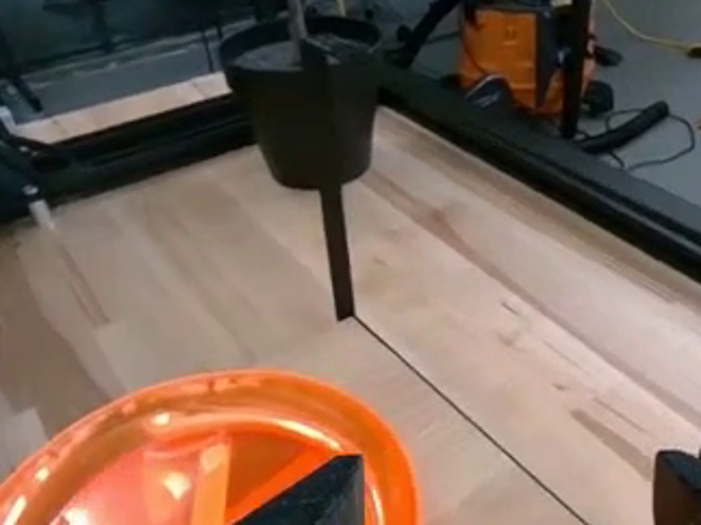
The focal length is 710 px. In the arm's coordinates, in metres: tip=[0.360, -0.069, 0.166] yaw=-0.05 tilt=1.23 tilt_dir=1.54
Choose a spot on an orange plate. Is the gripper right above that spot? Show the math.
Orange plate: at (174, 510)
Going straight down, the gripper lands: below the picture
Offset right in the picture ≈ -0.121 m
Offset up in the picture ≈ 0.098 m
Picture right, in the arm's axes = (cos(yaw), sin(yaw)) = (cos(-0.05), sin(-0.05)) = (0.999, -0.050)
Picture up, in the arm's axes = (-sin(yaw), cos(yaw)) = (0.050, 0.999)
Move = offset right × picture right + offset up × picture up = -0.121 × (0.999, -0.050) + 0.098 × (0.050, 0.999) = (-0.116, 0.104) m
New position = tip + move = (0.360, -0.069) + (-0.116, 0.104) = (0.244, 0.035) m
Distance to move = √((-0.116)² + 0.104²) = 0.156 m
Lined up (within 0.02 m)? 0.156 ≥ 0.02, so no
